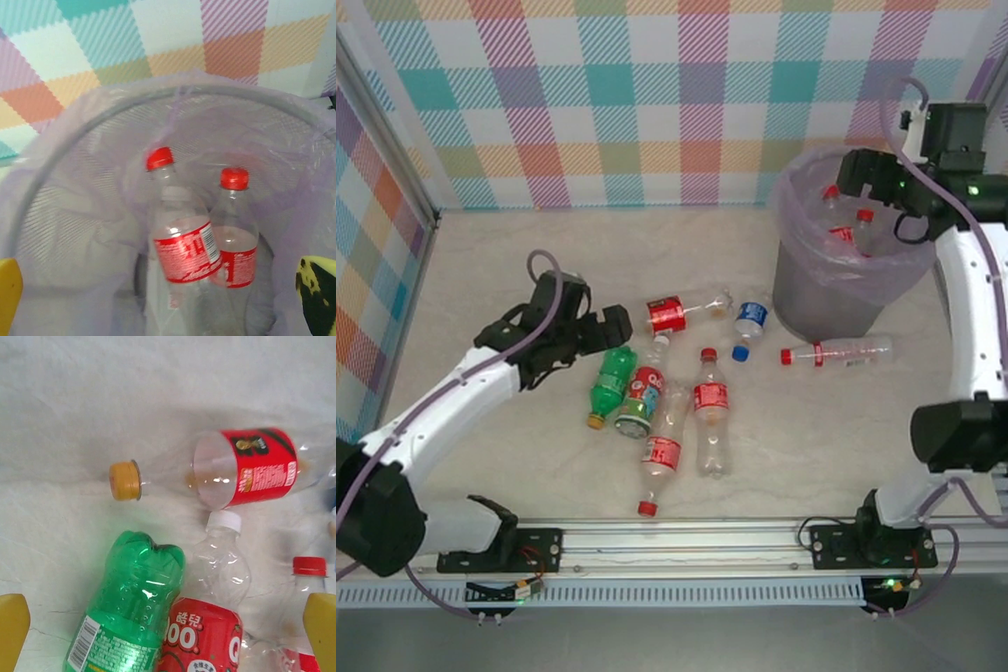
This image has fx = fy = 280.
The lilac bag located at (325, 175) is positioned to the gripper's right.
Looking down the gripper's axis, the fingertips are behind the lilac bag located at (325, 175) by 11 cm.
